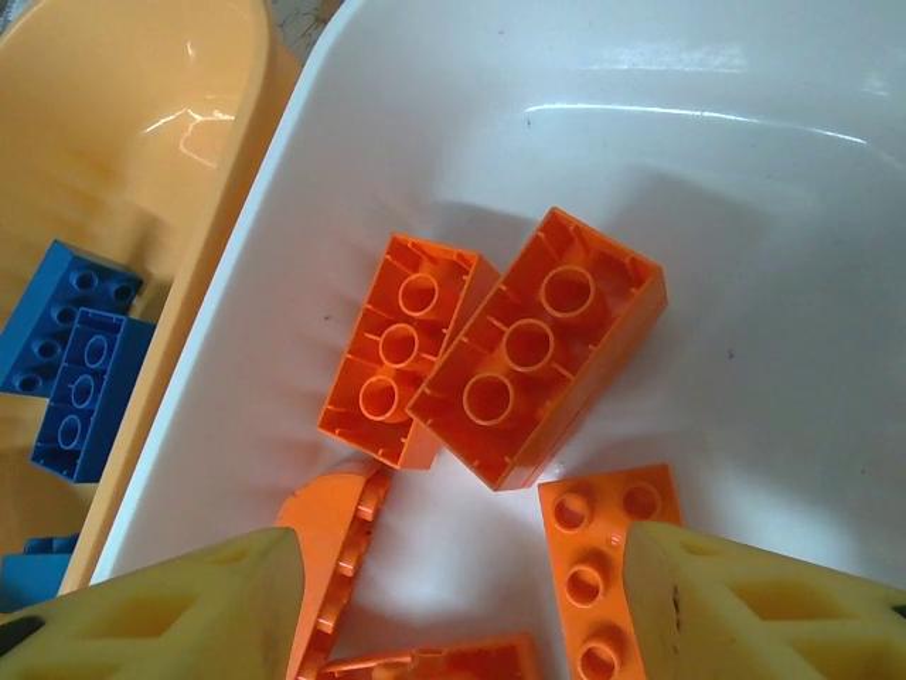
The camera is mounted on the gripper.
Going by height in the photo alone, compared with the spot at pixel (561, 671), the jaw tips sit higher.
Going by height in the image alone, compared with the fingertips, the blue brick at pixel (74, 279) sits higher.
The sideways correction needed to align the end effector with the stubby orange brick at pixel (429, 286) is 0.8 cm to the left.
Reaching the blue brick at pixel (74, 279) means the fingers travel 15.3 cm to the left, 0.1 cm up and 14.0 cm forward.
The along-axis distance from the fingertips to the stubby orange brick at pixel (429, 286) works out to 8.0 cm.
